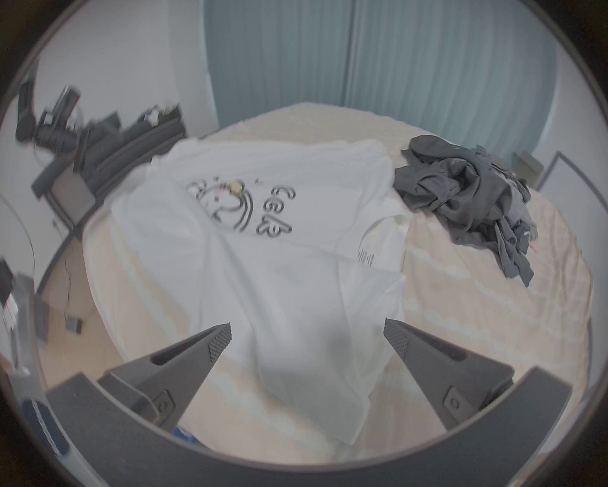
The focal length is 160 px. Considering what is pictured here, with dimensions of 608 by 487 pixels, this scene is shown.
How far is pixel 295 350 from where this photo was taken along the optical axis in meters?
0.121

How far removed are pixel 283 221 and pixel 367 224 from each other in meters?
0.113

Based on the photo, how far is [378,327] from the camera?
12.6cm

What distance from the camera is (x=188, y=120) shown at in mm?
1332

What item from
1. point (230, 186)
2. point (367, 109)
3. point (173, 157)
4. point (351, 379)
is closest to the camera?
point (351, 379)

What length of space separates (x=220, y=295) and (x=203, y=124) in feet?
7.665

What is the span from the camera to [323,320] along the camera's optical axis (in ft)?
0.435

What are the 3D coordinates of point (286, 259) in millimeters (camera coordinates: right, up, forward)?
(-18, -16, 168)

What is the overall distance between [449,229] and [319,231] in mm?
224

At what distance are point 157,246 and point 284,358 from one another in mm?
211

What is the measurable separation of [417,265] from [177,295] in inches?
11.26

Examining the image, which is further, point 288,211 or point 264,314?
point 288,211

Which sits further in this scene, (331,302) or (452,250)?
(452,250)

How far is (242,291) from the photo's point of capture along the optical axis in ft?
0.486

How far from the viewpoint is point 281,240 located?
18.9 centimetres

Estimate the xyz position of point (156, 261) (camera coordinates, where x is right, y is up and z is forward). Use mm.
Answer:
(-186, -22, 164)

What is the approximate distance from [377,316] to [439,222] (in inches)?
8.80

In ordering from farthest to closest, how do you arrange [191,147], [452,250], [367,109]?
[367,109], [191,147], [452,250]

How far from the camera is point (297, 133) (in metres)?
0.470

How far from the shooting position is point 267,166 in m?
0.314

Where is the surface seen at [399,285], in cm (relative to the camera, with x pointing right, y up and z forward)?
(9.0, -3.9, 13.8)

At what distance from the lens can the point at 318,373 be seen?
0.367 feet
